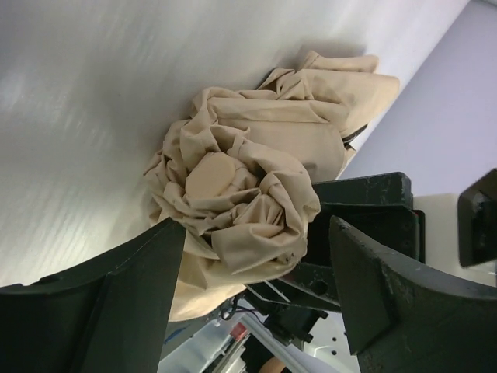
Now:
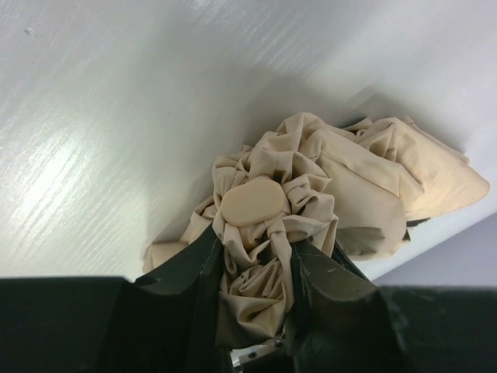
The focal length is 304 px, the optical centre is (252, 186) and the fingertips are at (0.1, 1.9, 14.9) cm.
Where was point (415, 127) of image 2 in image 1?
[319, 62]
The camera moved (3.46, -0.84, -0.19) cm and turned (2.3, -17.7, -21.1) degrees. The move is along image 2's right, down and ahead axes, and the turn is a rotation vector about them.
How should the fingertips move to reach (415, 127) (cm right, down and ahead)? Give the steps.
In image 1: (319, 62)
Lens distortion: small
Without the rotation = (319, 62) rotated by (-2.3, 17.7, 21.1) degrees = (471, 114)
Disparity in x = 471 - 415 = 56 px
Pixels from centre = 471 - 252 = 219 px
Depth = (focal length × move right - pixels from centre × move ahead) / disparity = (304 × 3.46 - 219 × (-0.19)) / 56 = (1051.84 - (-41.61)) / 56 = 1093.45 / 56 = 19.5 cm
Right of the camera = (x - centre x) × depth / focal length = (415 - 252) × 19.5 / 304 = 10.5 cm
Down from the camera = (y - centre y) × depth / focal length = (127 - 186) × 19.5 / 304 = -3.8 cm
From the fingertips = (right, down, depth) - fingertips = (10.5, -3.8, 19.5) - (0.1, 1.9, 14.9) = (10.4, -5.7, 4.6) cm
Between the fingers? no
